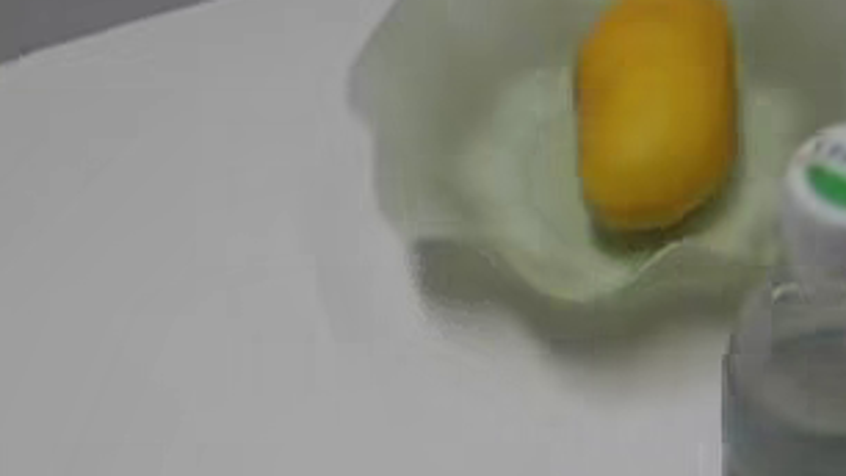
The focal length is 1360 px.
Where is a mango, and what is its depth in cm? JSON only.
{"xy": [656, 59], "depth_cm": 50.6}
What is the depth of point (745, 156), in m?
0.536
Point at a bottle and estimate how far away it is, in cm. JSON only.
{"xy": [841, 372], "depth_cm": 31.6}
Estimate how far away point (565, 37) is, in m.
0.580
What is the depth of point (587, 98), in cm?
51.7
